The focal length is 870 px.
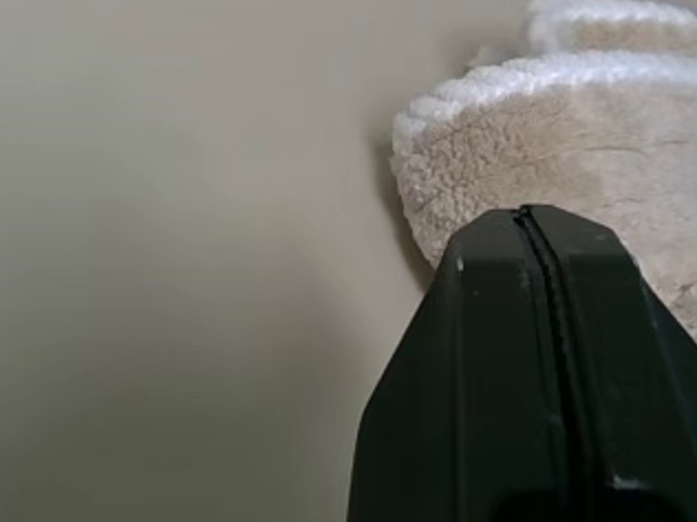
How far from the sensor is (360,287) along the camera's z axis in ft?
0.62

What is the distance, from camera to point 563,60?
20.1cm

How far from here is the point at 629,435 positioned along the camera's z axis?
62 millimetres

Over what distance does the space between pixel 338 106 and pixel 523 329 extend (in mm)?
162

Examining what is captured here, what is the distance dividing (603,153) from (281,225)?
0.252 feet

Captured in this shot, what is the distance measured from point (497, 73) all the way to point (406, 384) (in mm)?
136

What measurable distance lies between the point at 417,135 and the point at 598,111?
47 mm

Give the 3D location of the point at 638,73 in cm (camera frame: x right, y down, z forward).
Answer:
(7.3, -4.7, 21.1)

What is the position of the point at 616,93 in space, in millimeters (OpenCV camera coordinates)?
(66, -41, 206)

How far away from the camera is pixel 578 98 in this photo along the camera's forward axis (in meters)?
0.20

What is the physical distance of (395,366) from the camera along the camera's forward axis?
0.237ft

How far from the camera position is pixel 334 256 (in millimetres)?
191

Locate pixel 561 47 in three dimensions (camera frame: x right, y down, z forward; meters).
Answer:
(0.058, -0.058, 0.230)

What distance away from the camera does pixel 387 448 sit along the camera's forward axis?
6.6 cm

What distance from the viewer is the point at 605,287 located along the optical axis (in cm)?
7.3

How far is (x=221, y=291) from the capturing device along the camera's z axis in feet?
0.56

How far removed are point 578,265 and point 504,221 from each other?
1.5cm
